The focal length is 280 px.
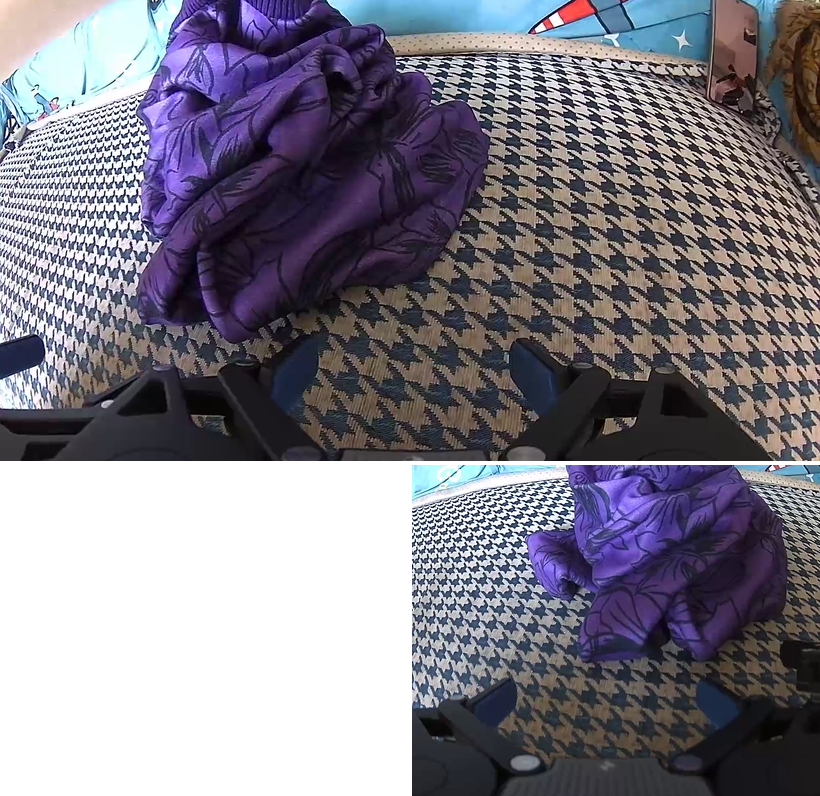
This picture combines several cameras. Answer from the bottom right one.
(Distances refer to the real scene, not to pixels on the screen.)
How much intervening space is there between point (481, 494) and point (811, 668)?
58.9cm

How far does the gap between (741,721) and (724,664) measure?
0.512ft

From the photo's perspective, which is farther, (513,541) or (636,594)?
(513,541)

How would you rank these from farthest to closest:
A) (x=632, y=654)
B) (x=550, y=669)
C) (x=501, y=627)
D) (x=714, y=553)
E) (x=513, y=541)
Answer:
(x=513, y=541)
(x=501, y=627)
(x=550, y=669)
(x=632, y=654)
(x=714, y=553)

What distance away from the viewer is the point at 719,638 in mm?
204

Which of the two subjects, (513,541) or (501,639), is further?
(513,541)

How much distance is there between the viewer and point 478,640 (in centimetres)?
26.6

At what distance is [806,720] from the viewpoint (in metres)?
0.07

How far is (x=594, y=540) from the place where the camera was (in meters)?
0.22

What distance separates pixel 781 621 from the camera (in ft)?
0.80

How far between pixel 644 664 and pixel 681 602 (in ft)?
0.22

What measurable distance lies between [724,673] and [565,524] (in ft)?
0.94

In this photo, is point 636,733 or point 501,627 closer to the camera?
point 636,733

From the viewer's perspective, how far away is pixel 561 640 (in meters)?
0.26

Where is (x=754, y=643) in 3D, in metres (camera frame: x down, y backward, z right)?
(0.013, -0.234, 0.128)

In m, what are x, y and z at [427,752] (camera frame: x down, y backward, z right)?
(0.033, -0.055, -0.048)

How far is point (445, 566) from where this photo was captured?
1.158ft

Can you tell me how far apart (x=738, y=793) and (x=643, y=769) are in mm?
23

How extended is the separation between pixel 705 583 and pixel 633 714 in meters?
0.12

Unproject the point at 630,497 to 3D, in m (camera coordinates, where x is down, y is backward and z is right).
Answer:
(-0.099, -0.190, 0.011)

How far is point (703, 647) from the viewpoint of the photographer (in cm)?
19.8

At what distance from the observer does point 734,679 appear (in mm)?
217

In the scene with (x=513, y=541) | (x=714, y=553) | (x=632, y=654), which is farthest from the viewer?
(x=513, y=541)
